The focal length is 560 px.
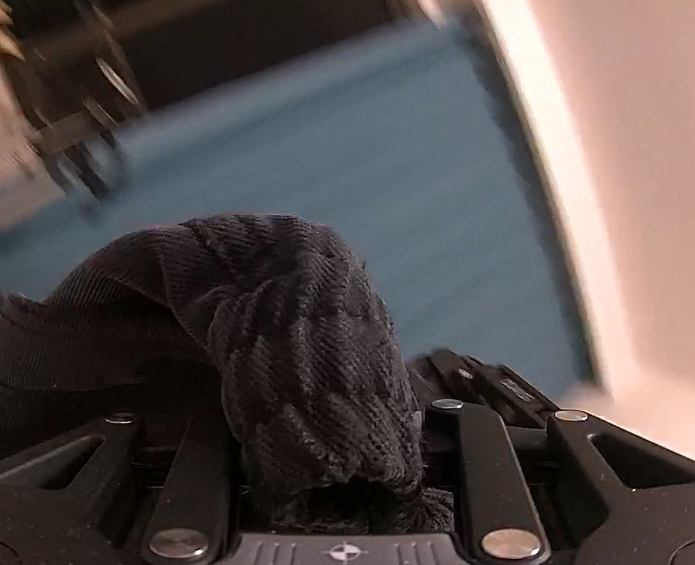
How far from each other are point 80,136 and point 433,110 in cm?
116.7

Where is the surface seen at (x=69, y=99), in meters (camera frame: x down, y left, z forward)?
(-0.465, 0.723, 1.285)

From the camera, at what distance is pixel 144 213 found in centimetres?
150.5

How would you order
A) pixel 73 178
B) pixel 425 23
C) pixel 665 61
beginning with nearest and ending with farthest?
pixel 73 178, pixel 665 61, pixel 425 23

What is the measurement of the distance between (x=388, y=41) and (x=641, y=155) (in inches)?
37.01

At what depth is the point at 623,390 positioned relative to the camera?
220.9 cm

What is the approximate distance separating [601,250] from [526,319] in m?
0.403

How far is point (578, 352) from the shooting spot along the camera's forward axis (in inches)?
89.55

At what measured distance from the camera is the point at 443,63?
72.31 inches

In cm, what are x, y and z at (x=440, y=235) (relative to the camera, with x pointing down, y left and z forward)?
(-16.0, -31.9, 191.5)

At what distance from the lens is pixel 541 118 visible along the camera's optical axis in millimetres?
1861

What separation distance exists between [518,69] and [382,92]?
0.498 m

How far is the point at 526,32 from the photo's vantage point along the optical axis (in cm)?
179.0

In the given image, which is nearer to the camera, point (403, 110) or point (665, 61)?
point (665, 61)

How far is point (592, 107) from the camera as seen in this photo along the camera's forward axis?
1.790 metres

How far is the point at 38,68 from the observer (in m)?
1.450

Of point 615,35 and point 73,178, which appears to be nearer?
point 73,178

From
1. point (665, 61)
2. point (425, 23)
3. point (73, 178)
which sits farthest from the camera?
point (425, 23)

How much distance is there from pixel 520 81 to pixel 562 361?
3.780 ft

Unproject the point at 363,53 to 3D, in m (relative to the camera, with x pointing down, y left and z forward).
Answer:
(-0.715, -0.050, 1.672)

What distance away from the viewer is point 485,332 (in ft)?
6.721

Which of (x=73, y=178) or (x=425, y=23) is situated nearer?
(x=73, y=178)

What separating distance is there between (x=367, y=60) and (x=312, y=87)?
213 millimetres
